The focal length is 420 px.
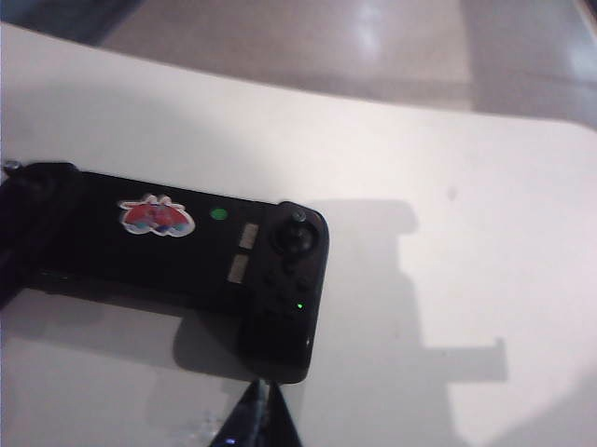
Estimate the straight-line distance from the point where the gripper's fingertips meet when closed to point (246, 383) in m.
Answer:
0.157

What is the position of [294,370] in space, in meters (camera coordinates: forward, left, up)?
(0.220, 0.005, -0.077)

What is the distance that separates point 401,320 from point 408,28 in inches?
85.93

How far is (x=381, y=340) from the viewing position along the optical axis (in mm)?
263

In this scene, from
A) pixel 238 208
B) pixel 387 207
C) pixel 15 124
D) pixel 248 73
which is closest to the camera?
pixel 238 208

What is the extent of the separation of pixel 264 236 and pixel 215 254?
32mm

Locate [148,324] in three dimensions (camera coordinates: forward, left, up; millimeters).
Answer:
(259, 94, -62)

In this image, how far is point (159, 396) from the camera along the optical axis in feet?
0.765

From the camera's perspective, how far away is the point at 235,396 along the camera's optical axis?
23.6cm

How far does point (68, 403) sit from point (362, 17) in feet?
7.591

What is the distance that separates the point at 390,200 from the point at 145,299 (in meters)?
0.195

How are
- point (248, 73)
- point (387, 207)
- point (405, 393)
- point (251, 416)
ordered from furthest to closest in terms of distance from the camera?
point (248, 73) > point (387, 207) > point (405, 393) > point (251, 416)

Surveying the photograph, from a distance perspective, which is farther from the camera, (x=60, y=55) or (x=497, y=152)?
(x=60, y=55)

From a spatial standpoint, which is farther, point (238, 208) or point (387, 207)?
point (387, 207)

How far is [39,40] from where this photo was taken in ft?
1.487

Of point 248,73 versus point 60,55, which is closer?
point 60,55

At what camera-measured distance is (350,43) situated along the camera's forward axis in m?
2.002

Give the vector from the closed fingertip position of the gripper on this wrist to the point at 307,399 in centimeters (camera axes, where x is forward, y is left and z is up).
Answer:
(14.1, -1.1, -6.2)

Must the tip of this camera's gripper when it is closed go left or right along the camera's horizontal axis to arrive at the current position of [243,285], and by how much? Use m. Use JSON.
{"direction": "left", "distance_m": 0.025}

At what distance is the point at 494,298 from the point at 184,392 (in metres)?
0.206

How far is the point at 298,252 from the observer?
250mm

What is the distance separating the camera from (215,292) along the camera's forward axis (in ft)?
0.801

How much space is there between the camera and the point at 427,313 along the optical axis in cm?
27.7

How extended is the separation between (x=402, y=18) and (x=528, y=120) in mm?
2054

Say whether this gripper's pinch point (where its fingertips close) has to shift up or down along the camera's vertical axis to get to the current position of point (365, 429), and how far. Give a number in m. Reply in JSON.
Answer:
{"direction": "down", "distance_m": 0.075}

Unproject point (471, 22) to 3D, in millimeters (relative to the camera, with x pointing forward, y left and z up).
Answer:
(2226, -875, 1043)

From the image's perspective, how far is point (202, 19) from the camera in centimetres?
205.2
